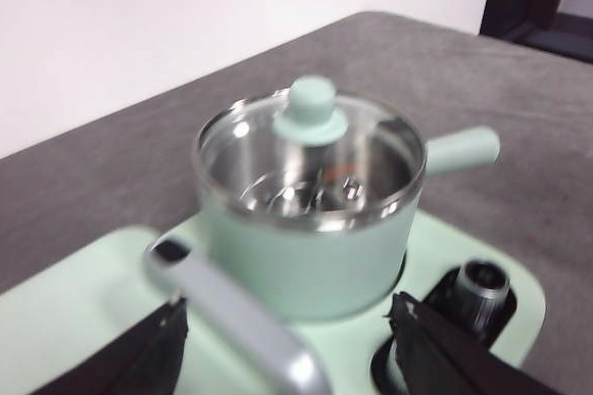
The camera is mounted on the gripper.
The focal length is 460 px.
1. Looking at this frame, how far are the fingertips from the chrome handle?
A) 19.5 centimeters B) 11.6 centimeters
B)
